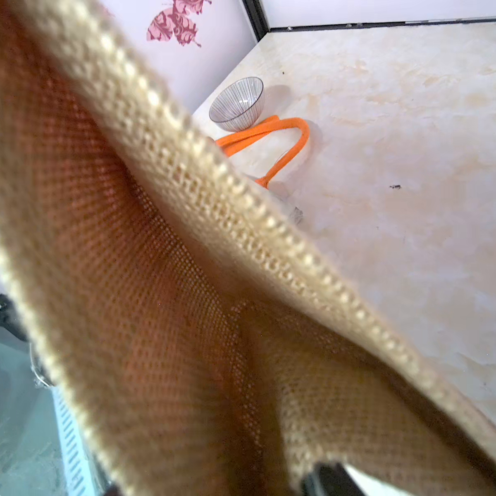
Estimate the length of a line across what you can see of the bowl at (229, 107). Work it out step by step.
Real size ~ 12.1 cm
Edges: (220, 127), (261, 80)
Size in the image = sqrt((261 - 220)**2 + (127 - 80)**2) = 62 px
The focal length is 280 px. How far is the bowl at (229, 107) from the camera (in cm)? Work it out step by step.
Depth = focal length * real size / size in the image = 280 * 12.1 / 62 = 54.6 cm
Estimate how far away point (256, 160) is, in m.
0.510
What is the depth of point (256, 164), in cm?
50.5
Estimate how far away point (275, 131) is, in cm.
52.4
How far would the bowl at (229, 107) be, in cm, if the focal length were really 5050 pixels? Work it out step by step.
Depth = focal length * real size / size in the image = 5050 * 12.1 / 62 = 985.6 cm
